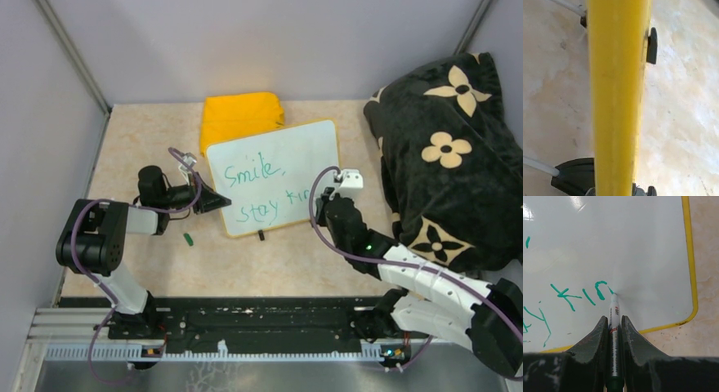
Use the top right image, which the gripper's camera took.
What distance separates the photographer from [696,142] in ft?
1.269

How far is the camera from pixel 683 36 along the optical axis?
1.576 feet

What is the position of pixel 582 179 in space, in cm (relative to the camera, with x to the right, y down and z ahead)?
(-2.4, 5.0, 26.0)

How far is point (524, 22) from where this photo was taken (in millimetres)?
328

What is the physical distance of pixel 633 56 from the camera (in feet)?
0.201

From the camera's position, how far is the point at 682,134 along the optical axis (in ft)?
1.245

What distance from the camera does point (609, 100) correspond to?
6.6cm

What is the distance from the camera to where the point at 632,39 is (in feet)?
0.194

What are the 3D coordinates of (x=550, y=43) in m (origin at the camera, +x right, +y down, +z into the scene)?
(-0.054, -0.041, 0.334)

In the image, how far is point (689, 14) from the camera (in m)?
0.519

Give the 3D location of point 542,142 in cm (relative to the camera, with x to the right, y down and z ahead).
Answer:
(-5.1, 2.9, 27.6)

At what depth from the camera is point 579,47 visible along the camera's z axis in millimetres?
353

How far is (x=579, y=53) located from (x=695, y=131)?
5.11 inches
